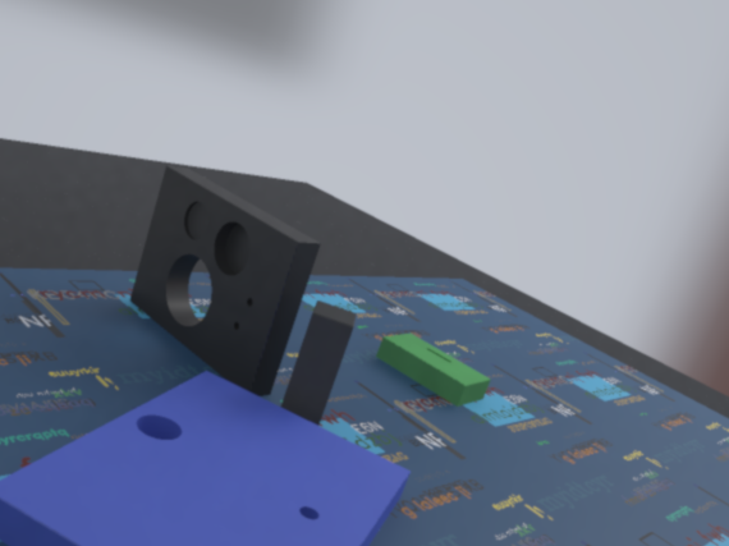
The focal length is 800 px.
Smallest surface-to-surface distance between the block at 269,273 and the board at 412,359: 15.2 centimetres
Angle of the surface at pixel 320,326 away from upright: 0 deg
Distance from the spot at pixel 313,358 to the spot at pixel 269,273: 6.3 centimetres
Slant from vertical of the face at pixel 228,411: 90 deg
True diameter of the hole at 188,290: 5.1 centimetres
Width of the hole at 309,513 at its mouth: 1.0 centimetres
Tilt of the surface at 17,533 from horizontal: 90 deg
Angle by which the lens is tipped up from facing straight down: 76 deg
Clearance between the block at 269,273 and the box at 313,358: 1.3 centimetres
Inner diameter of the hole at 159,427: 2.4 centimetres
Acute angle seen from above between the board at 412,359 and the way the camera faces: 57 deg
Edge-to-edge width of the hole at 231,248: 3.6 centimetres
